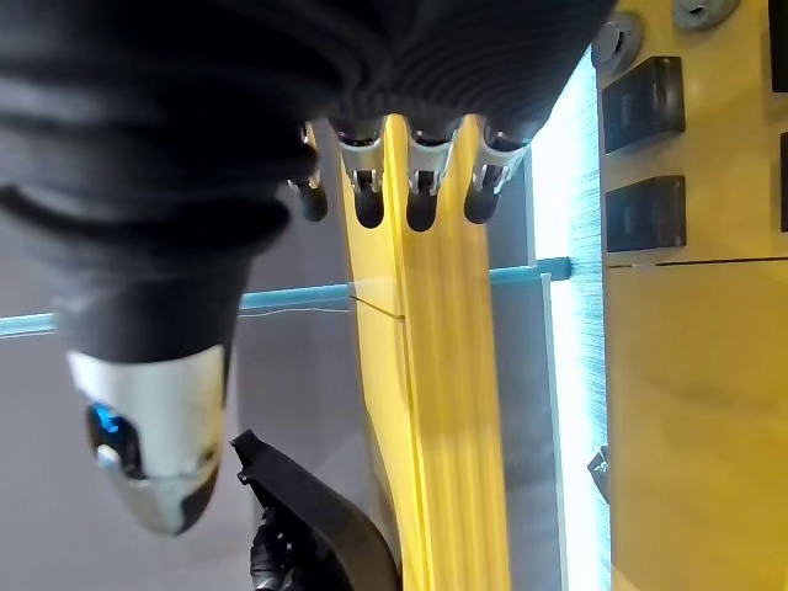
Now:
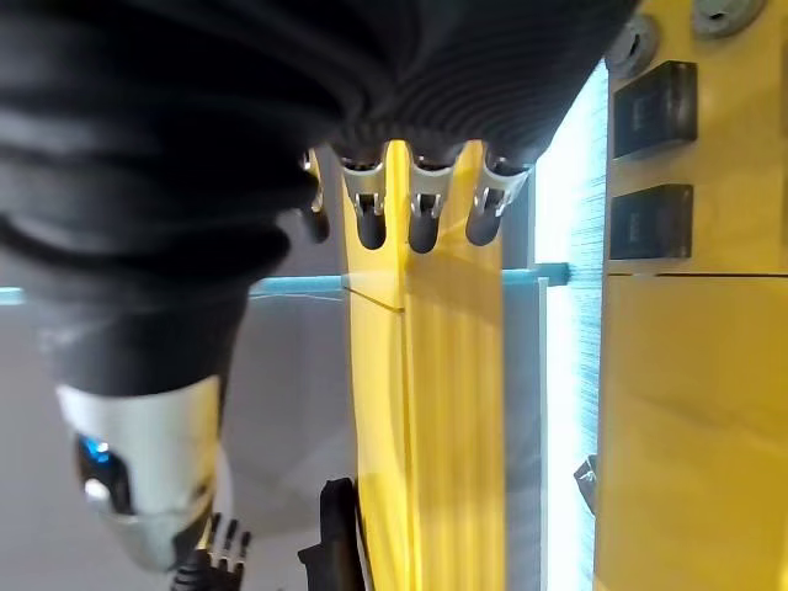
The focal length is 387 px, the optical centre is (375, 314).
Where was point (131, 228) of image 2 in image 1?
on the gripper
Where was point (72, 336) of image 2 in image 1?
moved
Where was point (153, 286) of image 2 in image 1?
on the gripper
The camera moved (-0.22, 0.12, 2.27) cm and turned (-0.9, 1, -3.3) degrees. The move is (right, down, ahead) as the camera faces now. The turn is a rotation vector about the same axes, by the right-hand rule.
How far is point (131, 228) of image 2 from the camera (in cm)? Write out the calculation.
Same point in image 1: it moves with the camera, so can't triangulate
Depth by eye ≈ 6.6 cm
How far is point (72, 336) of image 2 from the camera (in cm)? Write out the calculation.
Same point in image 1: it moved, so can't triangulate
Depth by eye ≈ 7.9 cm
